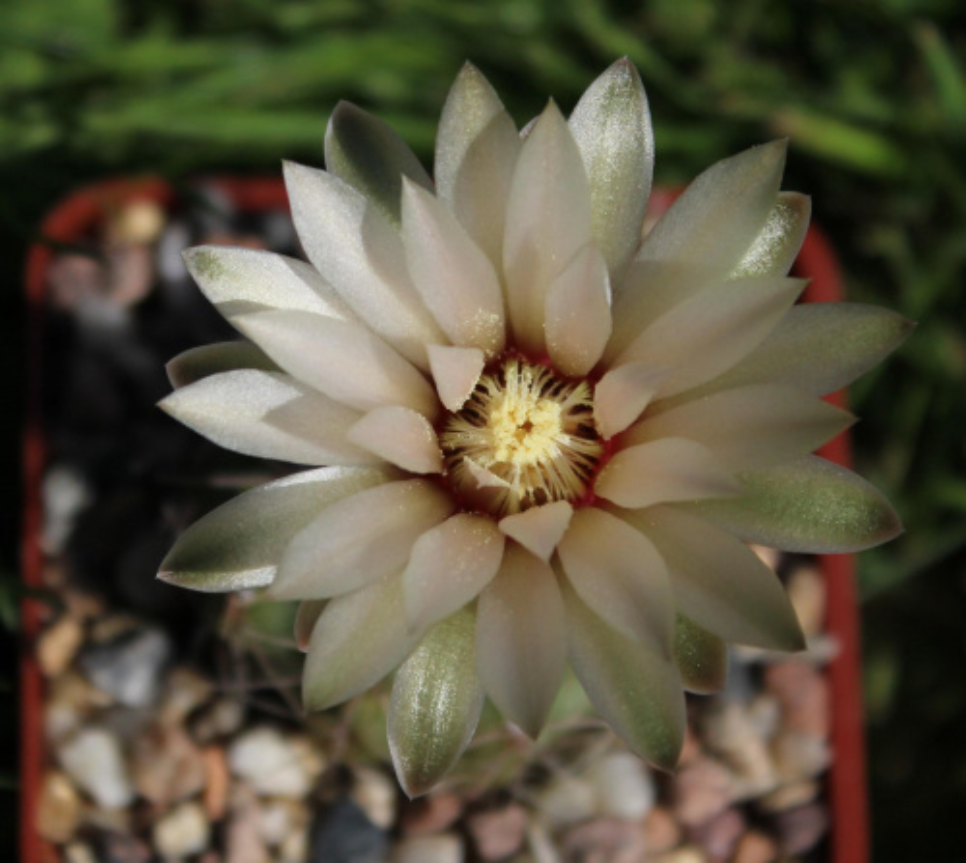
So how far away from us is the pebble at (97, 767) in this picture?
About 0.177 meters
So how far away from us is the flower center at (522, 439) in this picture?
About 0.135 meters
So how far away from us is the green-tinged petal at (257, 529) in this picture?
About 0.127 meters
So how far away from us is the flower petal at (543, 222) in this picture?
About 0.126 meters
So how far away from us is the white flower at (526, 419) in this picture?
About 0.135 meters
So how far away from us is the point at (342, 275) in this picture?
About 0.128 meters
